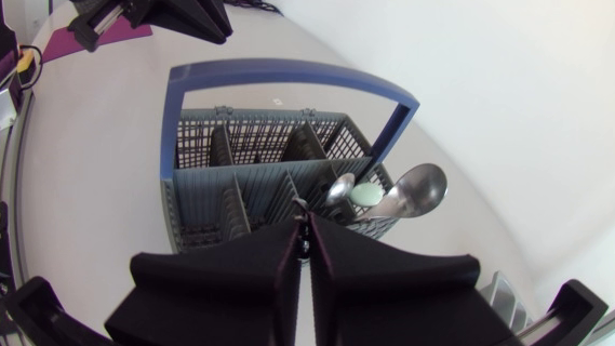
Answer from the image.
1. Does the camera see point (506,252) from a shorter distance than point (278,8)?
Yes.
2. I want to know how far point (278,8) is from point (143,9). (Unit: meters) No need to be exact.
About 0.97m.
3. Checking: how far is point (429,27) from my camera right now? (Unit: meters) No need to be exact.
It's 0.52m away.
4. Is point (508,233) or point (261,61) the nearer one?
Point (261,61) is closer to the camera.
5. Camera distance of point (309,70)? (Unit: meters) No need to be exact.
I'd estimate 0.14m.
6. Estimate how far from the lens point (143,9) is. (Unit: meters) No need to be exact.
Maybe 0.11m.
7. What's the straight distance from point (429,27) over to point (261,61)? (Unit: meters) No need to be exact.
approx 0.62m
8. How long would a straight line from point (506,252) to point (309,70) be? (Unit: meters) No need to be exact.
That's roughly 0.66m.
